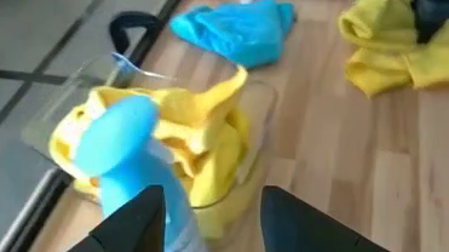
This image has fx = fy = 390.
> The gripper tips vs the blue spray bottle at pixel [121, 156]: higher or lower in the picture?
lower
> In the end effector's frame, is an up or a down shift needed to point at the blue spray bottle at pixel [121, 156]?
down
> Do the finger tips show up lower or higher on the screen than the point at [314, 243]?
higher
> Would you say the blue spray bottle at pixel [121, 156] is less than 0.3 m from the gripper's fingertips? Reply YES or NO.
YES
